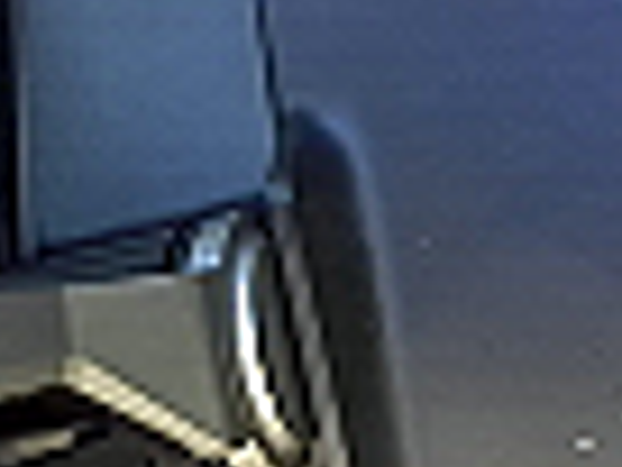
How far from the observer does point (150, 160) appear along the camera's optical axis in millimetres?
477

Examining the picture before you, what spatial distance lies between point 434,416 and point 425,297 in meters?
0.06

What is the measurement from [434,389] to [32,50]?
1.106ft

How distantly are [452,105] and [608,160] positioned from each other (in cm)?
7.5

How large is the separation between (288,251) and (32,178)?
207 mm

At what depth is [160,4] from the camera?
1.626 ft

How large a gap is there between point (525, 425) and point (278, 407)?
0.369 ft

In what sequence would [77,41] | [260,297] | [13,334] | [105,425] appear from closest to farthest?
[13,334] → [105,425] → [260,297] → [77,41]

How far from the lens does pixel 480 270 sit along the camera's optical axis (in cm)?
39.0

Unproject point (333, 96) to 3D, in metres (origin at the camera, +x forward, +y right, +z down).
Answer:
(0.426, 0.011, -0.070)

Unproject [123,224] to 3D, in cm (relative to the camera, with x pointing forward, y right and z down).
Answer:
(47.4, -10.8, -0.5)

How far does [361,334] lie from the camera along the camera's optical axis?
398mm

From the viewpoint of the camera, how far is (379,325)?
1.302 feet

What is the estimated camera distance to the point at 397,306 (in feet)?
1.30

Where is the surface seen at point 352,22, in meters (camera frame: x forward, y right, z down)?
(0.431, 0.021, -0.108)

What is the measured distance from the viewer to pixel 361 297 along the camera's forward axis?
0.40 m

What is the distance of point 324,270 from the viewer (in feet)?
1.33

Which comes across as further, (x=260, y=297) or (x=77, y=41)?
(x=77, y=41)

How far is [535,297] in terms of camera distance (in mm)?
383

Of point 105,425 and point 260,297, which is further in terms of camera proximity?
point 260,297

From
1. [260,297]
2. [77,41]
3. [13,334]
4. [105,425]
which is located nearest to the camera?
[13,334]

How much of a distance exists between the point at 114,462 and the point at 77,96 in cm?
28.7
